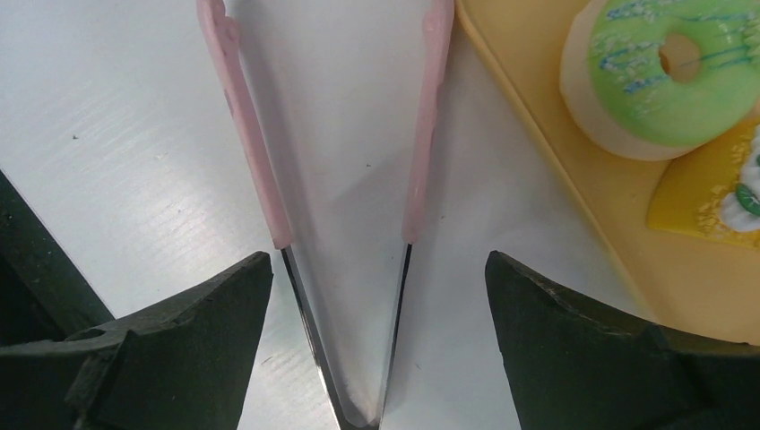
Q1. In a selfie-style mirrored version of this photo, is the yellow tray seen at (692, 277) on the right side?
A. no B. yes
A1. A

Q2. To get the yellow tray seen at (692, 277) out of the picture by the shortest sideways route, do I slide it left or right?
A. right B. left
A2. A

